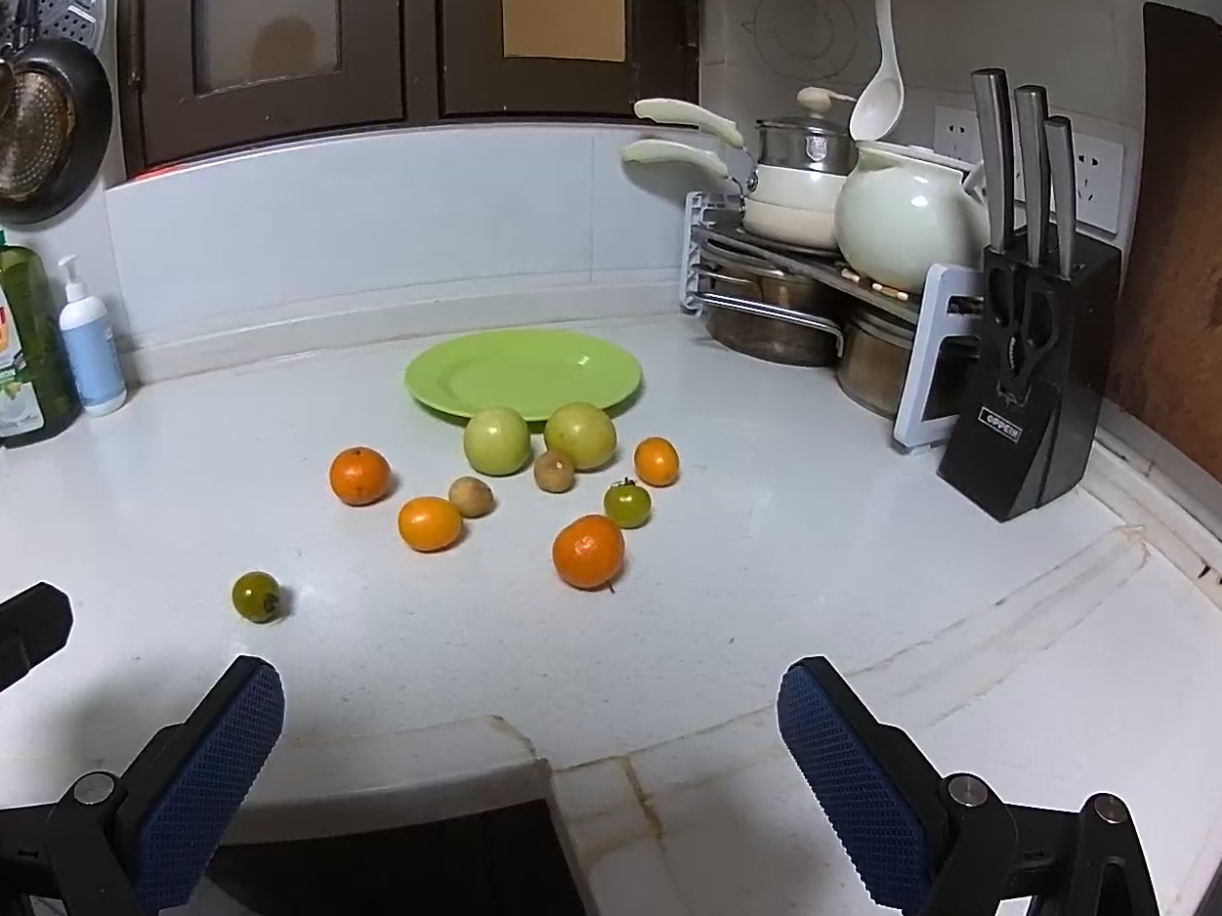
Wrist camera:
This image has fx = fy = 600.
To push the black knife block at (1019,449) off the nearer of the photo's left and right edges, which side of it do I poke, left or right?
left
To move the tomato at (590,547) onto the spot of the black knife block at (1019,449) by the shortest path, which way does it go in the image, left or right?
right
